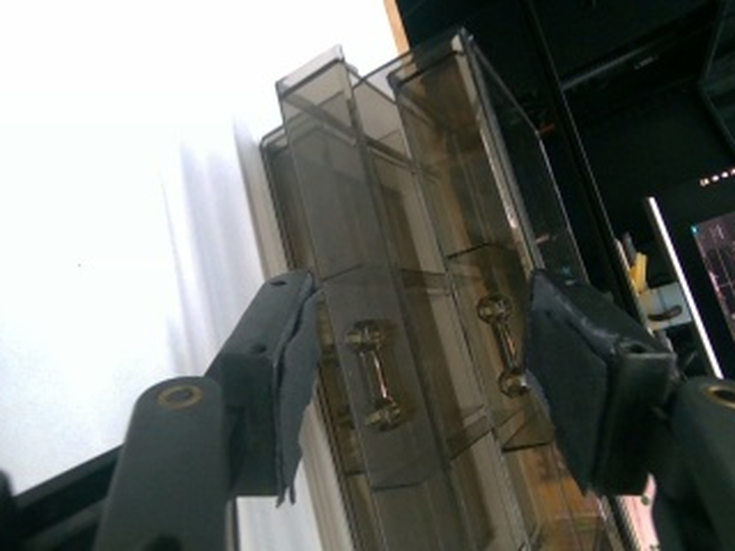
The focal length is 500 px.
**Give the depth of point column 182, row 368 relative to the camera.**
approximately 164 mm

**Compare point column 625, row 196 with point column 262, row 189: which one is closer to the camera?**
point column 262, row 189

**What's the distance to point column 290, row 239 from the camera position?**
approximately 223 mm

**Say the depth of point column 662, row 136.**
approximately 1753 mm

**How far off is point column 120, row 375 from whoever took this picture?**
approximately 145 mm

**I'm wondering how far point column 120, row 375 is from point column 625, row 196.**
approximately 1918 mm

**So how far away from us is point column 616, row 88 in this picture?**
approximately 1842 mm

